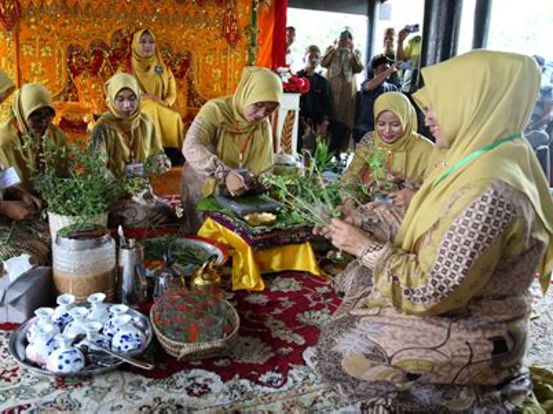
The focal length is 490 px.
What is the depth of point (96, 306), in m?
1.911
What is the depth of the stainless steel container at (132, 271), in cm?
225.4
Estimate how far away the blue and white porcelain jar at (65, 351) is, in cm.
169.9
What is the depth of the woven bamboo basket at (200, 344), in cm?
184.9
